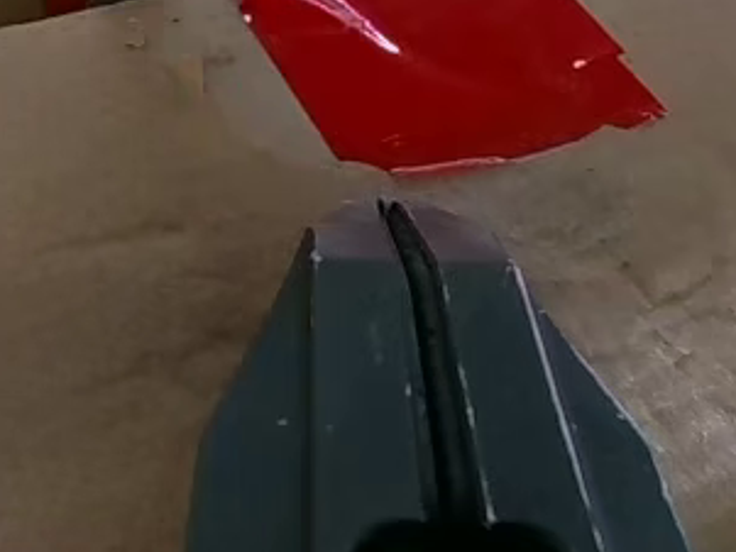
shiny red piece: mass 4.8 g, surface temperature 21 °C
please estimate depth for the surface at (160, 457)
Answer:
0.09 m
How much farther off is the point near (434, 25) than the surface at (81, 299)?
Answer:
0.03 m
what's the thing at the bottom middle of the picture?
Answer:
a dark grey gripper
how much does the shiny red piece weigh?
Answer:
it weighs 4.8 g.
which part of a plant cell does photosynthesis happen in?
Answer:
the chloroplasts
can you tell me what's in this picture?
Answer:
a dark grey gripper points toward a shiny red piece of material with a ragged edge, lying on a brown, cardboard-like surface.
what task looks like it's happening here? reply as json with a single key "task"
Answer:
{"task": "reaching toward a shiny red piece of material, maybe to pick it up"}
